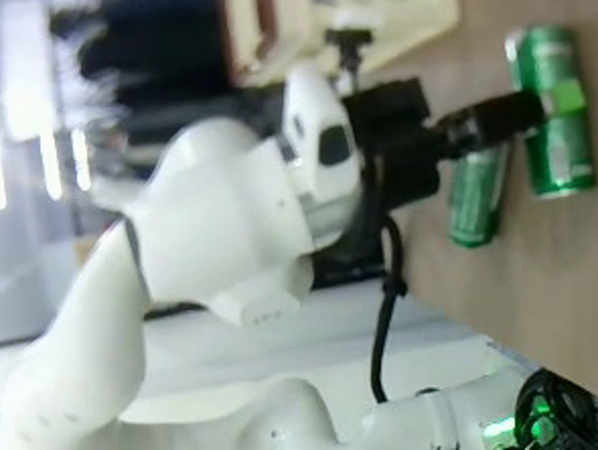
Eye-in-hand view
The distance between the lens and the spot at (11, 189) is 283 cm.
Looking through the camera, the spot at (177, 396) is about 175 cm away.
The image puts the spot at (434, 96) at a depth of 86 cm.
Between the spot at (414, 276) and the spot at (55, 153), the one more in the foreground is the spot at (414, 276).
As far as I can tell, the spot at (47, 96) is 285 cm from the camera.
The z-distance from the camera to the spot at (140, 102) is 173 cm.
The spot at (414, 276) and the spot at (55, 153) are 216 cm apart.
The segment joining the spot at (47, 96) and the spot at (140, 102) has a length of 131 cm.
